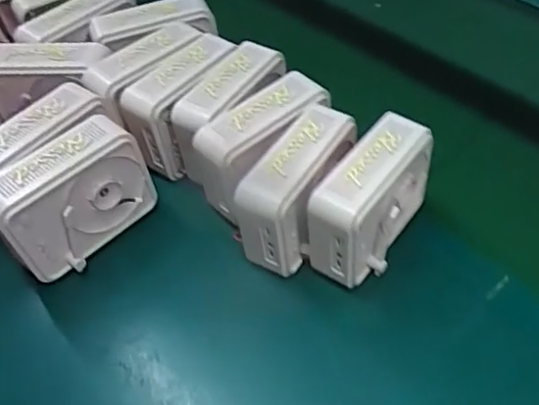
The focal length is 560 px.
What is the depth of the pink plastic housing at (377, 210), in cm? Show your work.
Endpoints: (411, 120), (326, 275)
Physical size ≈ 14.7 cm
Apparent size = √((411 − 326)² + (275 − 120)²) = 177 px
Distance from the camera = focal length × physical size / apparent size = 560 × 14.7 / 177 = 46.5 cm
